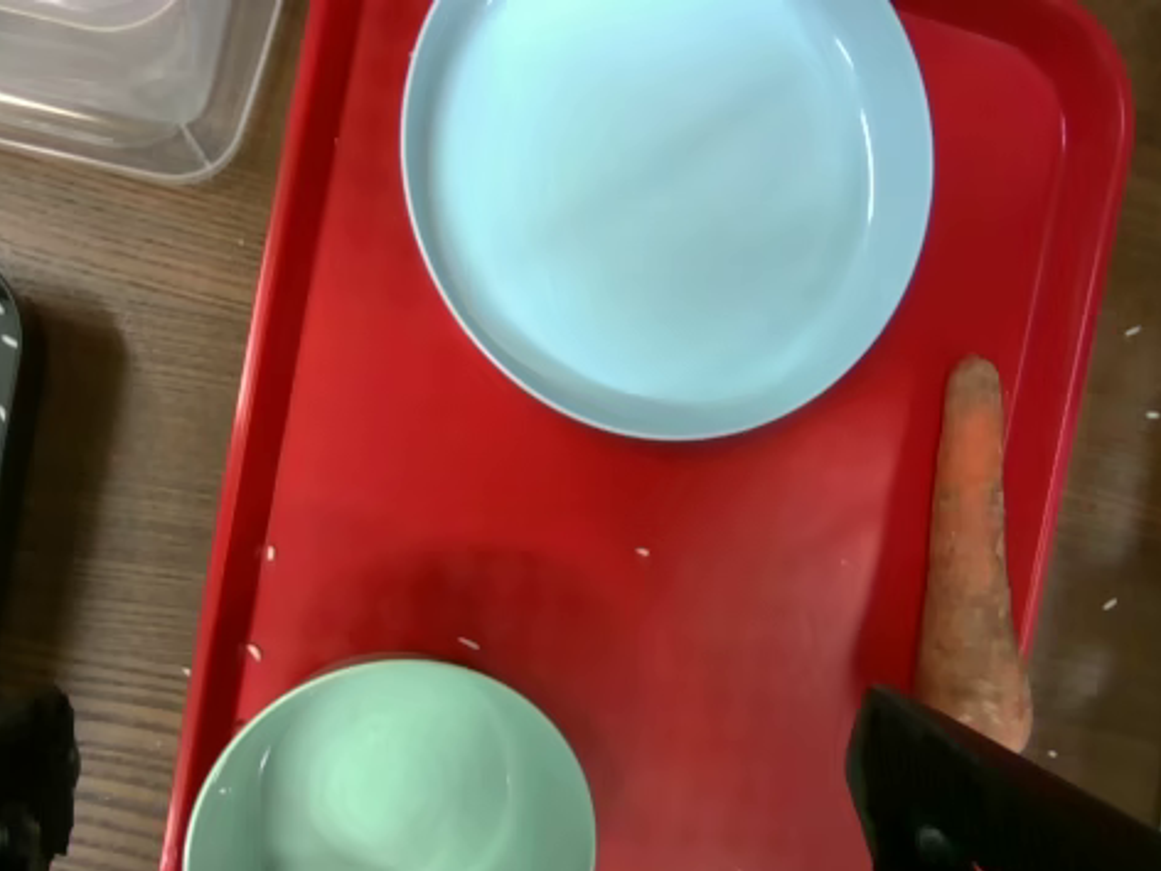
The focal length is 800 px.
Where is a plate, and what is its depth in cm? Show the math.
Location: (667, 148)
Endpoints: (412, 220), (926, 220)
Span in pixels = 926 - 412 = 514 px
Physical span ≈ 18.0 cm
Depth = focal length · physical span / span in pixels = 800 · 18.0 / 514 = 28.0 cm
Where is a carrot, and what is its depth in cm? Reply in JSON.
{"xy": [972, 685], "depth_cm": 27.5}
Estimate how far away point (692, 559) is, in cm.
28.9
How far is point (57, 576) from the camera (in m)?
0.256
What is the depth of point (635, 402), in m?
0.277
